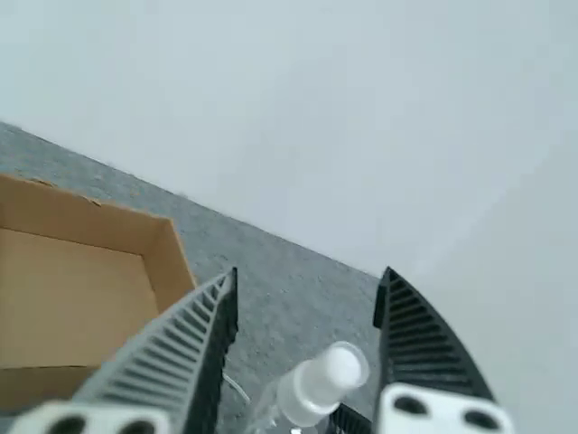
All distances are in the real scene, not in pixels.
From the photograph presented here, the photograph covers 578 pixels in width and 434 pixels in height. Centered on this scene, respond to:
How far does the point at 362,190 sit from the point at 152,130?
14.50 inches

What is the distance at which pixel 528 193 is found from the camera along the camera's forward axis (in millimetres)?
752

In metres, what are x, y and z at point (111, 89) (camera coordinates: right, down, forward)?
(-0.211, -0.158, 0.512)

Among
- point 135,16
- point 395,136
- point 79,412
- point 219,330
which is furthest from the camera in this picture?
point 395,136

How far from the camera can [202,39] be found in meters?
0.500

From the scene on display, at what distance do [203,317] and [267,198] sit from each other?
59.3 cm

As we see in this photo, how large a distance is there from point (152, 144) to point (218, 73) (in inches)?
5.48

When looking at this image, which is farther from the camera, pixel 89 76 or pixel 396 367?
pixel 89 76

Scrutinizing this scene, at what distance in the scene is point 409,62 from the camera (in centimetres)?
58.2

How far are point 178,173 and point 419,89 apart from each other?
38.2 cm

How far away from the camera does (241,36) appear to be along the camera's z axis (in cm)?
50.6

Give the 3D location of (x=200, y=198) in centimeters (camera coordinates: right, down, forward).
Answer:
(-12.9, -2.8, 65.4)

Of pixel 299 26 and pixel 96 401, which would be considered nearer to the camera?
pixel 96 401

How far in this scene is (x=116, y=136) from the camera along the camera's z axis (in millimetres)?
558

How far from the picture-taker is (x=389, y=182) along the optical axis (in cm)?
73.1

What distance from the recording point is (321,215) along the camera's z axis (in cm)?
74.5

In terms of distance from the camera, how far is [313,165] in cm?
66.4

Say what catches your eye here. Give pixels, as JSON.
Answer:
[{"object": "box", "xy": [82, 281]}, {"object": "topped bottle", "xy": [321, 381]}]
